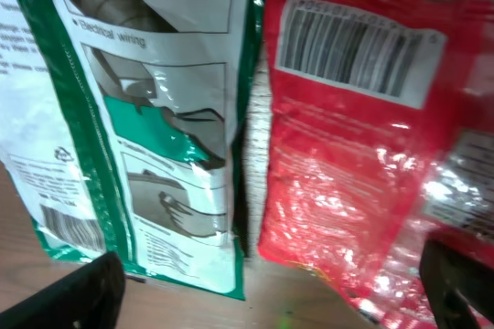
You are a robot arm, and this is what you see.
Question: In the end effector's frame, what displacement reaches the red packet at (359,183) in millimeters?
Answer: Right: 30 millimetres, up: 26 millimetres and forward: 12 millimetres

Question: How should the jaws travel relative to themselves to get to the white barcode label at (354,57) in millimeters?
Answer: Right: 23 millimetres, up: 64 millimetres and forward: 10 millimetres

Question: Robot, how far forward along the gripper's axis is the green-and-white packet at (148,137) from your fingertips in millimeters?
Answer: 34 millimetres

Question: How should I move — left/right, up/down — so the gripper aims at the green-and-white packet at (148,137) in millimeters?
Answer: Left: 44 millimetres and up: 34 millimetres

